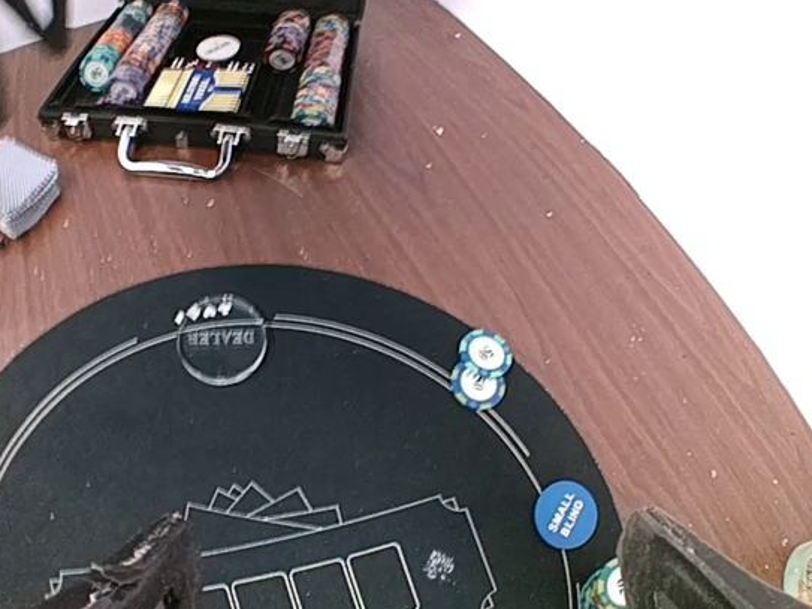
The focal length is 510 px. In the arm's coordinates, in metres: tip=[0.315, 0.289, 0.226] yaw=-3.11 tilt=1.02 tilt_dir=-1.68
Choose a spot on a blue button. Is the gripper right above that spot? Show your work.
Blue button: at (567, 512)
Where the gripper would land: (331, 570)
Gap right in the picture ≈ 0.157 m
Gap up in the picture ≈ 0.033 m
Picture right, in the arm's axes = (cos(yaw), sin(yaw)) = (cos(-3.11), sin(-3.11)) = (-1.000, -0.032)
Picture up, in the arm's axes = (-sin(yaw), cos(yaw)) = (0.032, -1.000)
Move = gap right × picture right + gap up × picture up = 0.157 × (-1.000, -0.032) + 0.033 × (0.032, -1.000) = (-0.156, -0.038) m
New position = tip + move = (0.315, 0.289) + (-0.156, -0.038) = (0.159, 0.251) m
Length of the move = √((-0.156)² + (-0.038)²) = 0.161 m
Lined up (within 0.02 m)? 0.161 ≥ 0.02, so no
